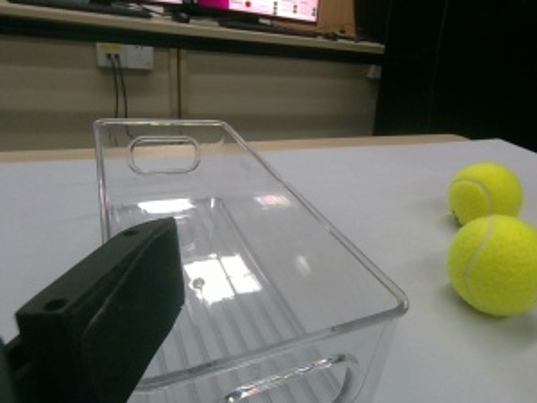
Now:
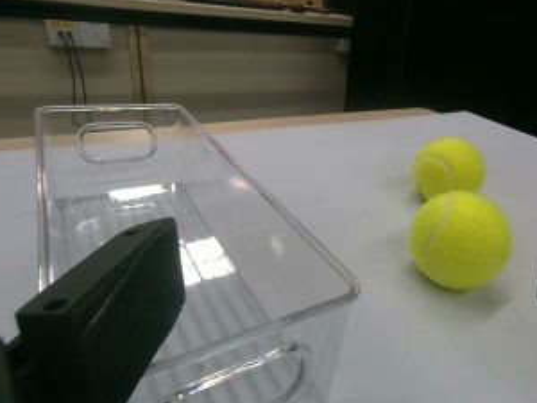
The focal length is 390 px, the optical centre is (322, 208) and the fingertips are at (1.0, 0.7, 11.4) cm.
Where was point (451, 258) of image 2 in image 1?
[491, 282]
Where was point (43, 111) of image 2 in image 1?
[101, 124]
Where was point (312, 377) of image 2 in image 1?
[355, 391]
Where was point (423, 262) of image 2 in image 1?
[461, 285]
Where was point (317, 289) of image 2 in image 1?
[363, 303]
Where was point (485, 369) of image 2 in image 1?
[528, 399]
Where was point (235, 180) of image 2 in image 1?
[277, 195]
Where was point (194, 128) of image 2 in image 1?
[238, 143]
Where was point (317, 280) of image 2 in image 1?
[364, 294]
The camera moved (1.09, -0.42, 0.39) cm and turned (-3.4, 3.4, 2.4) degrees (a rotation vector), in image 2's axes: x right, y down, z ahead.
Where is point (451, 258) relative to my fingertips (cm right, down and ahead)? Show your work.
Same point in image 1: (491, 282)
Lens distortion: small, but there's too little parallax to triangulate reliably
Depth by eye ≈ 24.0 cm
Right of the camera = (x - centre x) × depth / focal length = (451 - 322) × 24.0 / 390 = 7.9 cm
Down from the camera = (y - centre y) × depth / focal length = (258 - 208) × 24.0 / 390 = 3.1 cm
Offset = (right, down, depth) - fingertips = (7.9, 3.1, 24.0) - (1.0, 0.7, 11.4) = (6.9, 2.4, 12.6) cm
Is that point where the fingertips would close? no
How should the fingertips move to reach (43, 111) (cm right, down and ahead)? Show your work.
Same point in image 1: (101, 124)
Lens distortion: small
Corrected for the turn = (101, 124) rotated by (3.4, -3.4, -2.4) degrees = (62, 106)
Parallax in x = 62 - 43 = 19 px
Pixels from centre = 62 - 322 = -260 px
Depth = (focal length × move right - pixels from centre × move ahead) / parallax = (390 × 1.09 - (-260) × 0.39) / 19 = (425.1 - (-101.4)) / 19 = 526.5 / 19 = 27.7 cm
Right of the camera ≈ -20.0 cm
Down from the camera ≈ -6.9 cm
Offset = (right, down, depth) - fingertips = (-20.0, -6.9, 27.7) - (1.0, 0.7, 11.4) = (-21.0, -7.6, 16.3) cm
Is that point where the fingertips would close? no
